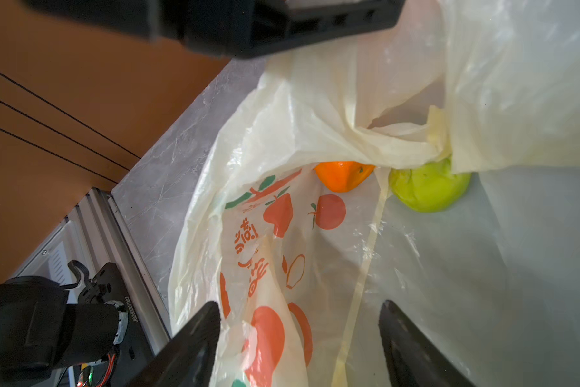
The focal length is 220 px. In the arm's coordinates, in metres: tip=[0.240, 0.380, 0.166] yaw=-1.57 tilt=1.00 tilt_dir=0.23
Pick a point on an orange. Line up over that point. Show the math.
Orange: pixel (341, 175)
Where the gripper would land: (350, 314)
Error right in the image ≈ 0.011 m, after correcting for the viewing angle (in raw pixels, the point is left of the landing spot)
Error up in the image ≈ 0.123 m
Image right, in the arm's axes = (cos(yaw), sin(yaw)) = (cos(-1.57), sin(-1.57)) = (0.001, -1.000)
Image up, in the arm's axes = (-sin(yaw), cos(yaw)) = (1.000, 0.001)
Move = error right · image right + error up · image up = 0.011 · (0.001, -1.000) + 0.123 · (1.000, 0.001) = (0.123, -0.011) m
Target = tip + move = (0.240, 0.380) + (0.123, -0.011) = (0.363, 0.369) m
Length of the move = √(0.123² + (-0.011)²) = 0.123 m
Already lined up (within 0.02 m)? 0.123 ≥ 0.02, so no
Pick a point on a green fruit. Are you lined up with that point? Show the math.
Green fruit: pixel (427, 187)
Where the gripper would land: (350, 314)
Error right in the image ≈ 0.091 m
Error up in the image ≈ 0.103 m
Image right, in the arm's axes = (cos(yaw), sin(yaw)) = (cos(-1.57), sin(-1.57)) = (0.001, -1.000)
Image up, in the arm's axes = (-sin(yaw), cos(yaw)) = (1.000, 0.001)
Move = error right · image right + error up · image up = 0.091 · (0.001, -1.000) + 0.103 · (1.000, 0.001) = (0.103, -0.091) m
Target = tip + move = (0.240, 0.380) + (0.103, -0.091) = (0.343, 0.289) m
Length of the move = √(0.103² + (-0.091)²) = 0.137 m
Lined up (within 0.02 m)? 0.137 ≥ 0.02, so no
